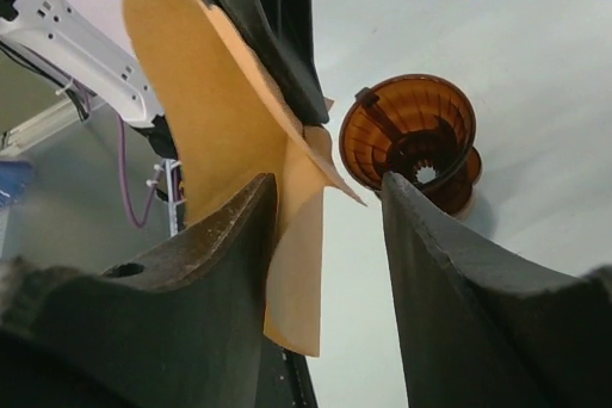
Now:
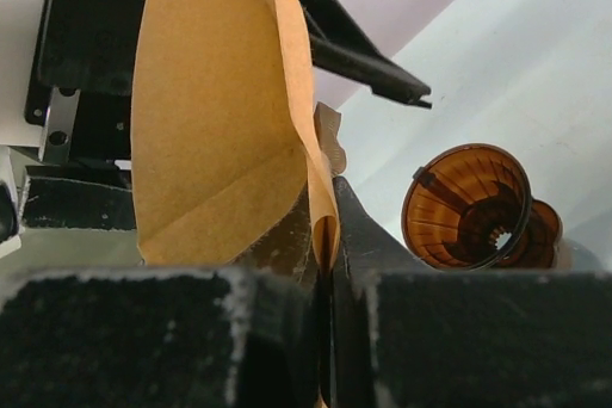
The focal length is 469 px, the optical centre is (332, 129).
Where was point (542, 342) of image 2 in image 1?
on the gripper
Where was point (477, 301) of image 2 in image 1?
on the gripper
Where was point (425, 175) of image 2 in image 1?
[369, 97]
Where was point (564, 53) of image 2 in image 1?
[500, 16]
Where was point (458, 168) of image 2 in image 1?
[404, 96]
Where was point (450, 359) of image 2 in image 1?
on the gripper
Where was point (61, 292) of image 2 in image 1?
on the gripper
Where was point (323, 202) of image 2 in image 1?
moved
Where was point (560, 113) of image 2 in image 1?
[483, 71]
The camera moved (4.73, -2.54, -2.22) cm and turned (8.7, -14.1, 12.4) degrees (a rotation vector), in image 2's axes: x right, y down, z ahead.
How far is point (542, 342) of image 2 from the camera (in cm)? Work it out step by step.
Match in image 1: it moves with the camera, so can't triangulate
Depth ≈ 3.1 cm
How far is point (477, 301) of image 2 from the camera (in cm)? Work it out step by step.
Match in image 1: it moves with the camera, so can't triangulate
Depth ≈ 3.2 cm
